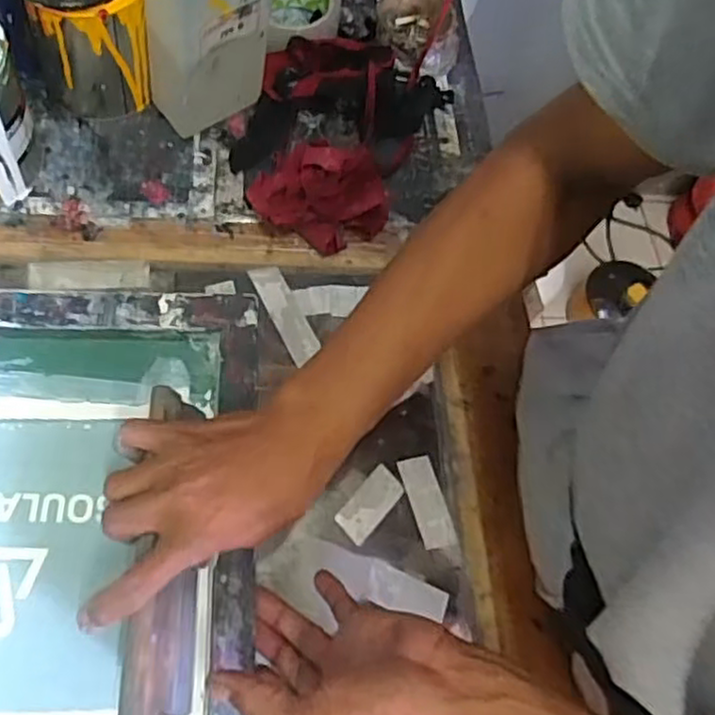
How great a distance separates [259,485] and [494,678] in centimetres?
14.8

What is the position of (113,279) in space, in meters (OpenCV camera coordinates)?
(-0.208, -0.067, 0.570)

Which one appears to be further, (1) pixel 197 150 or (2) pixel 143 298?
(1) pixel 197 150

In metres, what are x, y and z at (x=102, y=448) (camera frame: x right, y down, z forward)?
(-0.192, 0.064, 0.523)

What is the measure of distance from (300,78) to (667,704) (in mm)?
511

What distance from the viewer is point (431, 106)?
2.242 feet

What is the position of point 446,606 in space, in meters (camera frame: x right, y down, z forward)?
(0.055, 0.160, 0.544)

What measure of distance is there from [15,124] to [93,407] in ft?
0.761

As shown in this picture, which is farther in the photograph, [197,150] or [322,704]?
[197,150]

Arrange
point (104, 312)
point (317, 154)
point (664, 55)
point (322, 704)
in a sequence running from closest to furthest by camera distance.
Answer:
point (664, 55), point (322, 704), point (104, 312), point (317, 154)

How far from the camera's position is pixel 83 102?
57.6cm

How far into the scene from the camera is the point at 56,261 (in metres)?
0.562

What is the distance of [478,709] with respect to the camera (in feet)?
1.288

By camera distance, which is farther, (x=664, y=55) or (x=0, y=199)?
(x=0, y=199)

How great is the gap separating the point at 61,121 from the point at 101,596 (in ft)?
1.342

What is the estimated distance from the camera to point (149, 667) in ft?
1.372

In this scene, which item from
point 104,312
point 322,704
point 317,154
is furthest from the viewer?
point 317,154

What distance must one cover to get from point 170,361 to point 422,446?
203mm

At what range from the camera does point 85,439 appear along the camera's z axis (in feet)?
1.712

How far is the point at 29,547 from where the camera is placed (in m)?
0.493

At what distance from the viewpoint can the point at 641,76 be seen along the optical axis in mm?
328

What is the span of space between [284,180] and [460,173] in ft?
0.599

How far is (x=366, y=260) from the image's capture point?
0.618 meters
